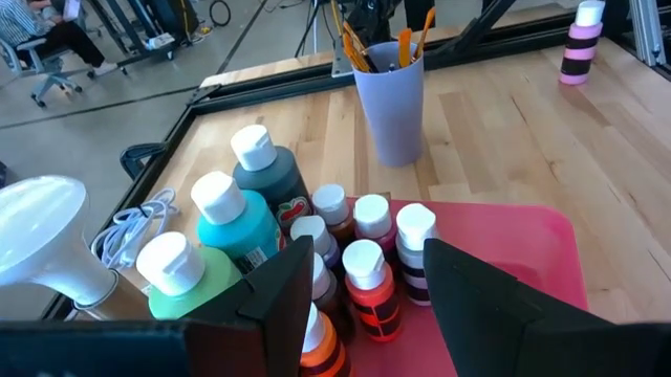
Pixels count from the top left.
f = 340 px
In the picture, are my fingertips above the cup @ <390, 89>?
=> No.
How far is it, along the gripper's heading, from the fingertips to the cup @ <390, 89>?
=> Estimated 27.0 cm.
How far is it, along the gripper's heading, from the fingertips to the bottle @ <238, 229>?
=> Estimated 9.5 cm.
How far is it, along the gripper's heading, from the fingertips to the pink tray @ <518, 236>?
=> Estimated 15.5 cm.
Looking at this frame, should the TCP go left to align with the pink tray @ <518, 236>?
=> No.
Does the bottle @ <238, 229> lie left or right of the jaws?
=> Left.
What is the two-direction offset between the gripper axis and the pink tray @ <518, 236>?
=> Shift 13.9 cm right and 7.5 cm down.
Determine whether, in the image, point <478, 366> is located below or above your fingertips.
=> In the image, point <478, 366> is below the fingertips.
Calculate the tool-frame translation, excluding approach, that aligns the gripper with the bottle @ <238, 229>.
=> Move the gripper 7.3 cm left and 4.0 cm down.
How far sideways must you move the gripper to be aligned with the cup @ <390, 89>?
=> My estimate is 4.3 cm right.
